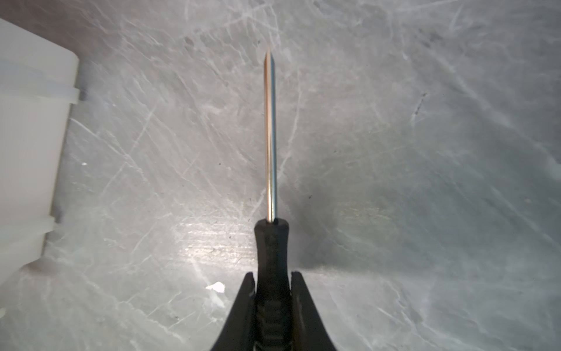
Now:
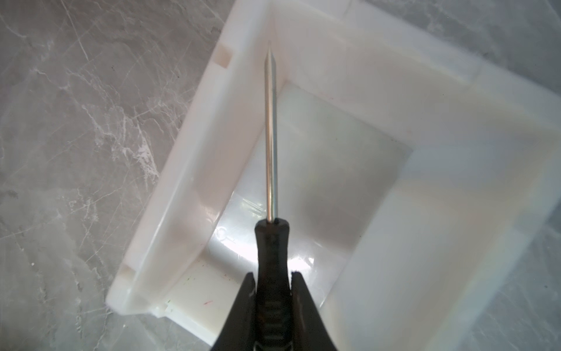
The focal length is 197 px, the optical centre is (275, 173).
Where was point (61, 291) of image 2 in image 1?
out of view
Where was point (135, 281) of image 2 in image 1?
out of view
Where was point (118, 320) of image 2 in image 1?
out of view
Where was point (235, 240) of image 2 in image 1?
out of view
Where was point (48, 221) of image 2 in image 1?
out of view
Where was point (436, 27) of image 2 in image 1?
out of view
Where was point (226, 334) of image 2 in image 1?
on the gripper
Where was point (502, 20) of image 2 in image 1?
out of view
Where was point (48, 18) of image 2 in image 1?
out of view
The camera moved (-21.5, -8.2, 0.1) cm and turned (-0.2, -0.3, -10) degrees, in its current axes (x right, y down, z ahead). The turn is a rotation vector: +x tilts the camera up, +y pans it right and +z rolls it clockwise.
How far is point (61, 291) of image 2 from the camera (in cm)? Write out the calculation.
Same point in image 1: out of view, so can't triangulate
Depth by eye ≈ 18.3 cm
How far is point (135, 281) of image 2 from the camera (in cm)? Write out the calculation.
Same point in image 1: out of view, so can't triangulate
Depth by eye ≈ 8.9 cm
